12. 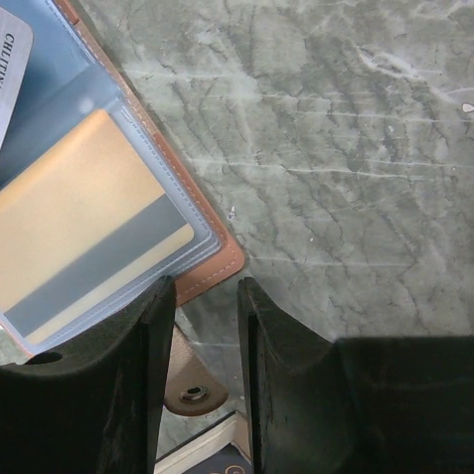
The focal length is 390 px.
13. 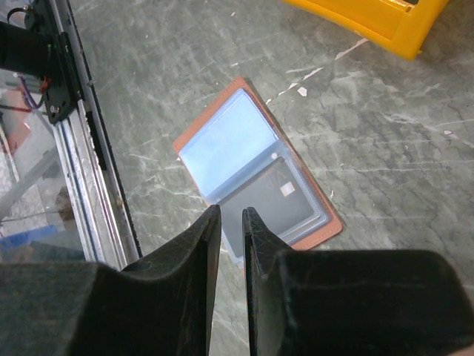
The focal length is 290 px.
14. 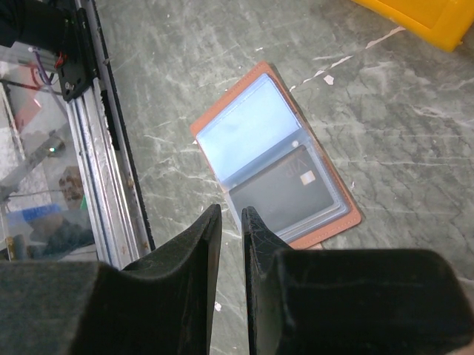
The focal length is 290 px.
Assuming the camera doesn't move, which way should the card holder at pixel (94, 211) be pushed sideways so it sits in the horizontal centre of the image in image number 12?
right
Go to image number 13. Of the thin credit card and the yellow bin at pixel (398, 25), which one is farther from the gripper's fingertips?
yellow bin
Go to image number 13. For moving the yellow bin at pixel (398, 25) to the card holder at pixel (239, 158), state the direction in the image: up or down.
down
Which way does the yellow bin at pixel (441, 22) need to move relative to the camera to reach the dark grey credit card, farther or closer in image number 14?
farther
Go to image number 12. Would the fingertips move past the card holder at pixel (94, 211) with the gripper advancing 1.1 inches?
Yes.
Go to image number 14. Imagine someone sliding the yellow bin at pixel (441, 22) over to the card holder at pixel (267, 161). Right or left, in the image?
left
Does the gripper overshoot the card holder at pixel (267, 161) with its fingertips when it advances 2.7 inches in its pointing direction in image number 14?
No.
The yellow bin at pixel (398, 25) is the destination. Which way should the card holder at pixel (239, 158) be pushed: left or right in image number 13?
right
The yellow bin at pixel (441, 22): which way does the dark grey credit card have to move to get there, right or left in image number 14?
right
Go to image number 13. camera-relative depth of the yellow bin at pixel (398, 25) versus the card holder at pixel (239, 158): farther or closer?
closer
